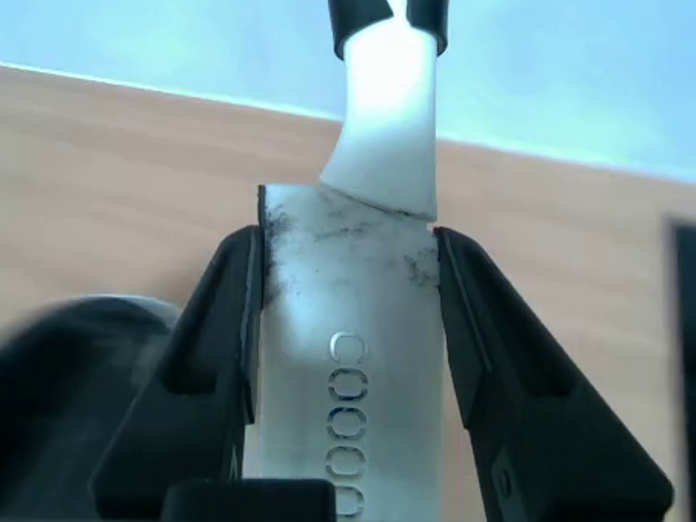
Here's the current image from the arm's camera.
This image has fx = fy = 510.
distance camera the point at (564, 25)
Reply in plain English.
I'd say 50 centimeters.
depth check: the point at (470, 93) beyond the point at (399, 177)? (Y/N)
Y
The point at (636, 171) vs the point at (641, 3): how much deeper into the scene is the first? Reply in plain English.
The point at (636, 171) is farther by 13 centimeters.
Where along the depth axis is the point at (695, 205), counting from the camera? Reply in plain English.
Somewhere near 58 centimeters.
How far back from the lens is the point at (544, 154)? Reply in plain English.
Looks like 62 centimeters.
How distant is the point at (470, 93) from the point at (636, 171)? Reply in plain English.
It's about 21 centimeters.
